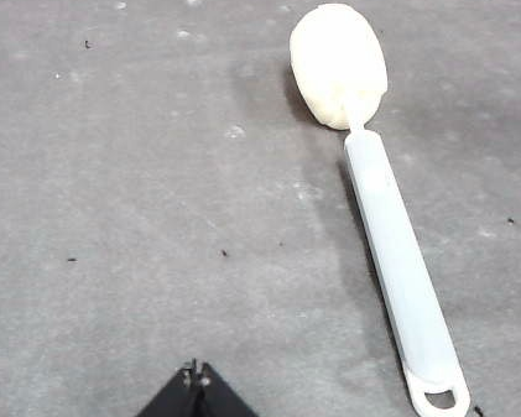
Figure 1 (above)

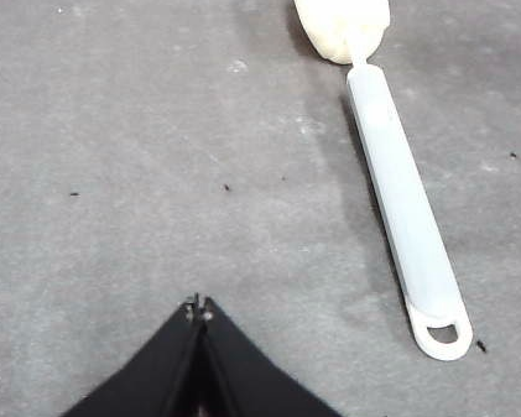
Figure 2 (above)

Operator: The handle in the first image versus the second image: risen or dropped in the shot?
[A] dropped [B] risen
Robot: A
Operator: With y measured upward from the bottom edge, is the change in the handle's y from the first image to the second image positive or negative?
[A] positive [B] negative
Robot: A
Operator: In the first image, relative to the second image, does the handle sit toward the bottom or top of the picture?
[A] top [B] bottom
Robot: B
